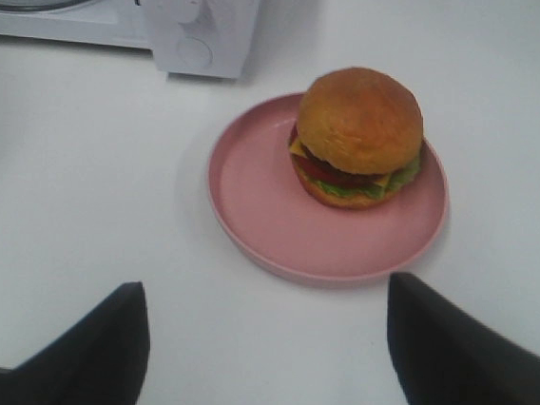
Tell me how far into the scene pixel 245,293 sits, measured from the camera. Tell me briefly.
Pixel 245,293 is at a depth of 38.4 cm.

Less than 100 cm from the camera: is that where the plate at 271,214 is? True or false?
True.

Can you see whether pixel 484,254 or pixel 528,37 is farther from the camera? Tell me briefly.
For pixel 484,254 versus pixel 528,37, the deeper object is pixel 528,37.

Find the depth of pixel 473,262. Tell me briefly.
Measured from the camera, pixel 473,262 is 40.4 cm away.

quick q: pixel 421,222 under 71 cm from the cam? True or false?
True.

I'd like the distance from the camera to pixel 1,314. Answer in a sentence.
Relative to the camera, pixel 1,314 sits at a depth of 37.2 cm.

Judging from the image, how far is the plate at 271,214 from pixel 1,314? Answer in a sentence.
In the real scene, the plate at 271,214 and pixel 1,314 are separated by 22.9 cm, point to point.

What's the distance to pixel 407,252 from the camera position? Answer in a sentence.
From where the picture was taken, pixel 407,252 is about 38.8 cm away.

